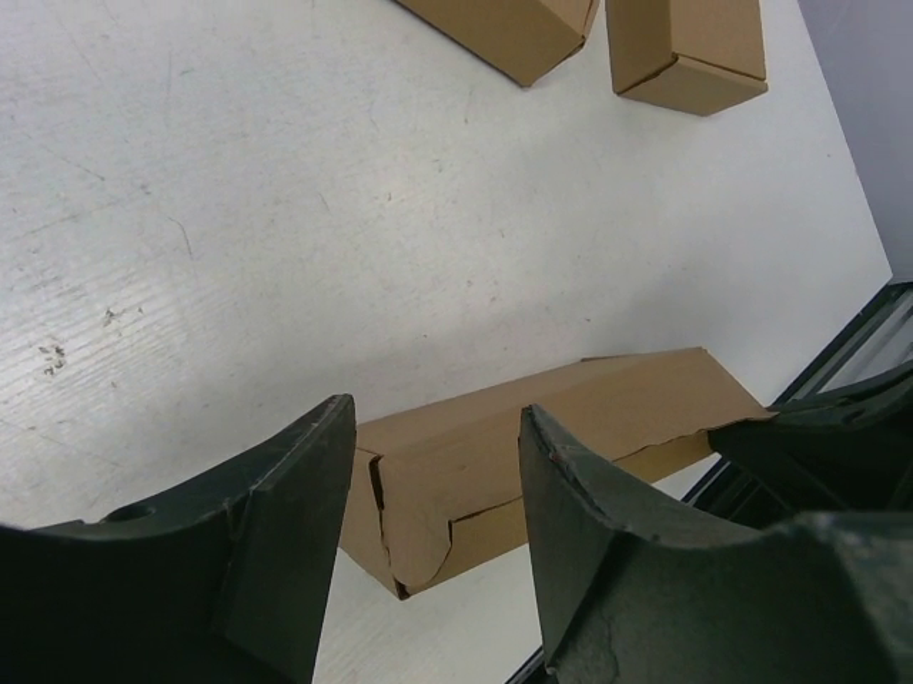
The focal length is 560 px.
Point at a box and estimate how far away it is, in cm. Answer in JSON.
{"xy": [686, 56], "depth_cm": 33.8}
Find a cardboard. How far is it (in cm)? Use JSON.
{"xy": [524, 36], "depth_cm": 30.3}
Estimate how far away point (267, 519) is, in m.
0.083
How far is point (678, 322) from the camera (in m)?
0.394
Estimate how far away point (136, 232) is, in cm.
23.9
